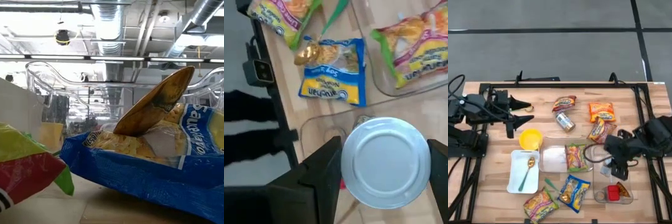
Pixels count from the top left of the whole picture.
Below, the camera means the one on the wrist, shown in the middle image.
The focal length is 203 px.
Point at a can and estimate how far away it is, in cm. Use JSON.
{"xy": [385, 163], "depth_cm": 9.5}
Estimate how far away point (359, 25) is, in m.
0.383
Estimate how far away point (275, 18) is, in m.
0.378
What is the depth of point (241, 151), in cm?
85.4
